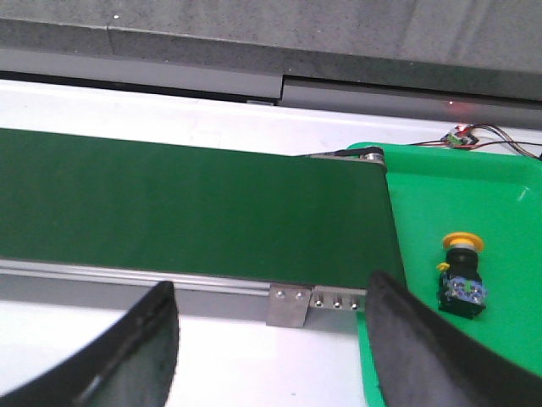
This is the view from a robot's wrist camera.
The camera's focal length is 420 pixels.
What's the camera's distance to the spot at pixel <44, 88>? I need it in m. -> 0.573 m
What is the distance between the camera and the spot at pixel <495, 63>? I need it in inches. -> 20.9 in
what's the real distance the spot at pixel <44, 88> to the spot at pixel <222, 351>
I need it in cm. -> 44.1 cm
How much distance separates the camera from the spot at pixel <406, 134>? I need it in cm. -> 57.1 cm
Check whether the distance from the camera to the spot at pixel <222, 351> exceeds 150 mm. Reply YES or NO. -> YES
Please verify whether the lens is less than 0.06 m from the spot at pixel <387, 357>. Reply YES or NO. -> NO
